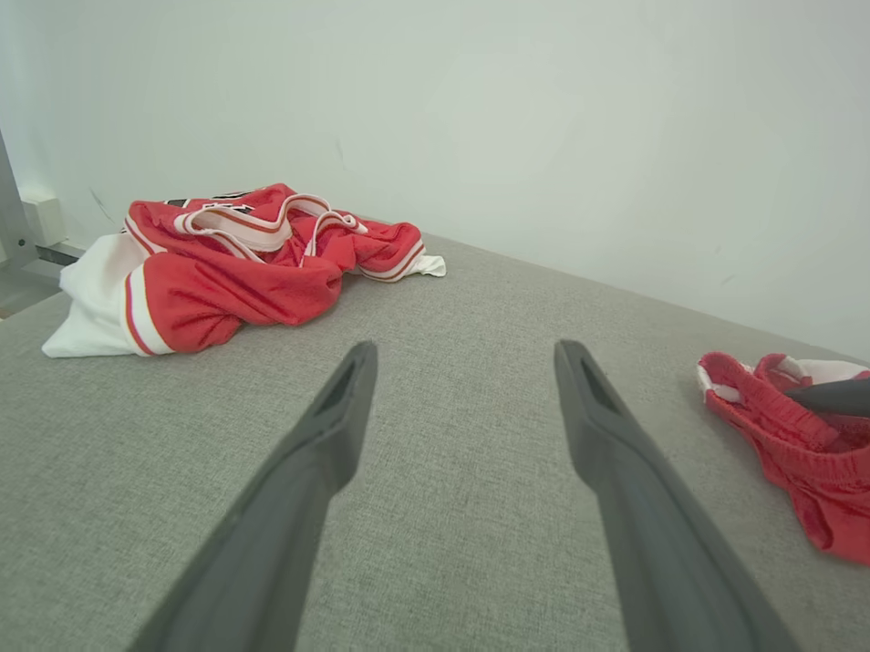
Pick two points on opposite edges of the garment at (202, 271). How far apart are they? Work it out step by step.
Actual size: about 24.8 cm
Edges: (63, 289), (422, 244)
Size in the image = sqrt((422 - 63)^2 + (289 - 244)^2) = 362 px
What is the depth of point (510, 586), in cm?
19.3
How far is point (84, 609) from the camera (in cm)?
16.4
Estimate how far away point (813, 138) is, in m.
0.514
